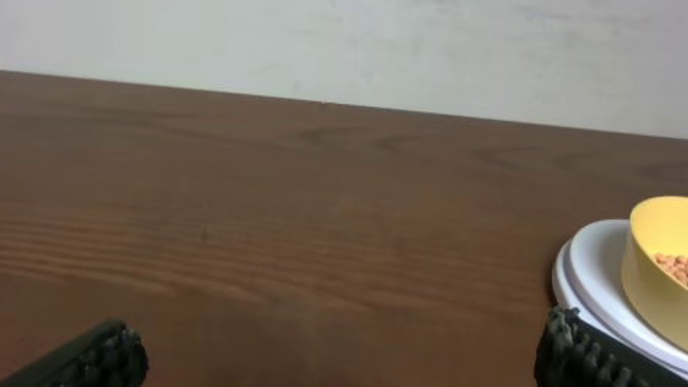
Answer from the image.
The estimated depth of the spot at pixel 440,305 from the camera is 33.3 centimetres.
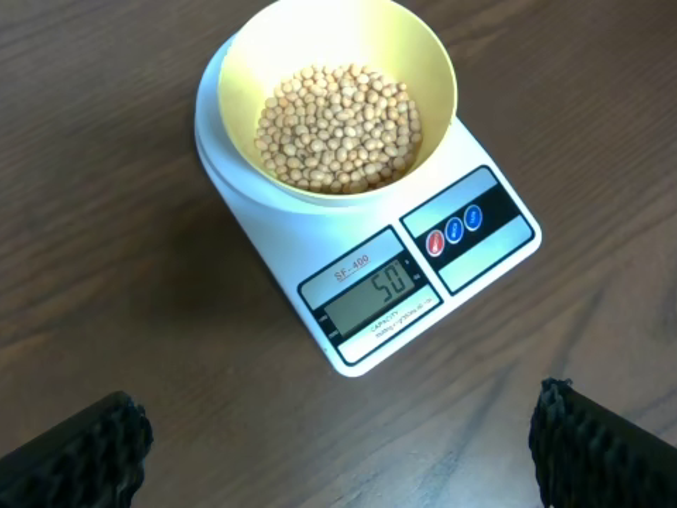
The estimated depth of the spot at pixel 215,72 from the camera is 28.4 centimetres.
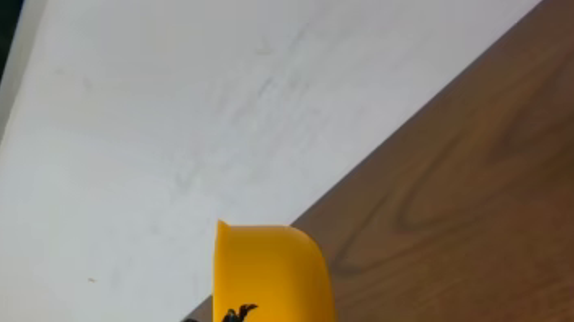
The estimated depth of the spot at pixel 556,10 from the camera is 44.3 centimetres.
